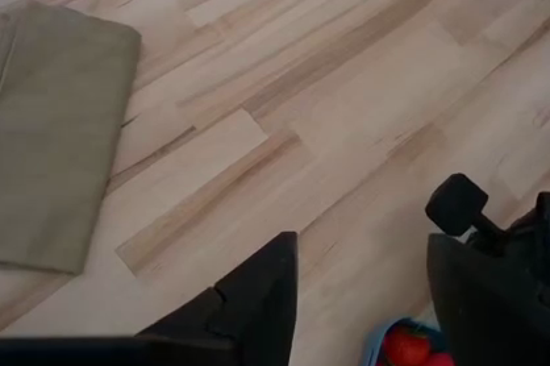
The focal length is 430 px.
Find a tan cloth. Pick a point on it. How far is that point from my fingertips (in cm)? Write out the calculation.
Where the fingertips would meet: pixel (363, 257), depth ≈ 11.0 cm
Tan cloth: pixel (33, 157), depth ≈ 36.5 cm
Forward = object depth - fingertip depth = 36.5 - 11.0 = 25.5 cm
Right of the fingertips ≈ -26.1 cm
Down from the fingertips ≈ -4.1 cm
Total distance = √(forward² + right² + down²) = √(25.5² + (-26.1)² + (-4.1)²) = 36.7 cm
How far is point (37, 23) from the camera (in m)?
0.387
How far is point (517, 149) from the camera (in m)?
0.508
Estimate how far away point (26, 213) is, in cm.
35.4
